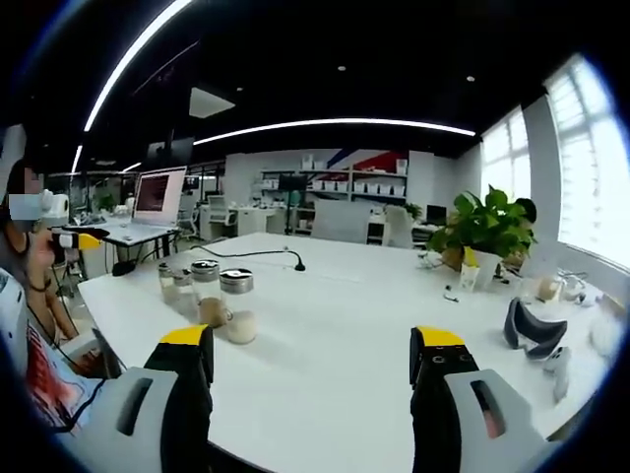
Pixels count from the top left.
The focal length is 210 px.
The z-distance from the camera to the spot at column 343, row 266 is 30.8 inches.
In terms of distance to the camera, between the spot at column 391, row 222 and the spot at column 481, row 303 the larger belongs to the spot at column 391, row 222.
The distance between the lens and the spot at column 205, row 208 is 151.4 inches.
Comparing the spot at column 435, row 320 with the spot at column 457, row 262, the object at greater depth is the spot at column 457, row 262.
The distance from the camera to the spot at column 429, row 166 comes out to 175.5 inches.
